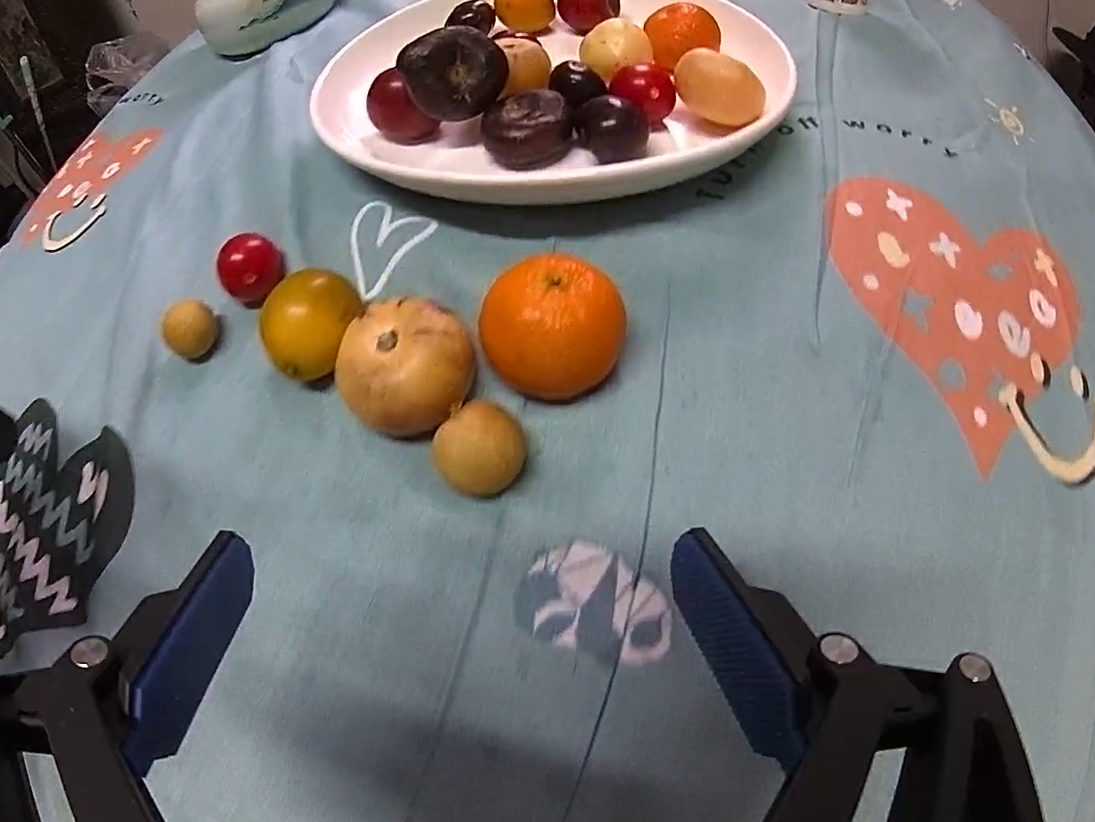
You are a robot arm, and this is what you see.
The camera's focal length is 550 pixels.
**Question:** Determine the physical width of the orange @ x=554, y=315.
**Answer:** approximately 4.4 centimetres

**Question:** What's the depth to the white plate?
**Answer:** approximately 19.1 centimetres

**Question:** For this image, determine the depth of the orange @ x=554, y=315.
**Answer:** approximately 15.3 centimetres

